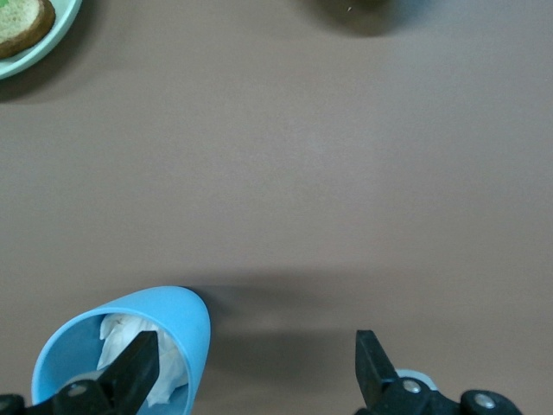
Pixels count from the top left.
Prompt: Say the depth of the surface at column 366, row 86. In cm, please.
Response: 27.0

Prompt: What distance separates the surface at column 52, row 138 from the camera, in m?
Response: 0.264

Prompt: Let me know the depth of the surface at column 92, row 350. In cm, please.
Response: 20.8

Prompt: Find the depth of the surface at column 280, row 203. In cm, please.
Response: 26.8

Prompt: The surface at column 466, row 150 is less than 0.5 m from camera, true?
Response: Yes

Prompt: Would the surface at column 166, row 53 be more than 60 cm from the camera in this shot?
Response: No

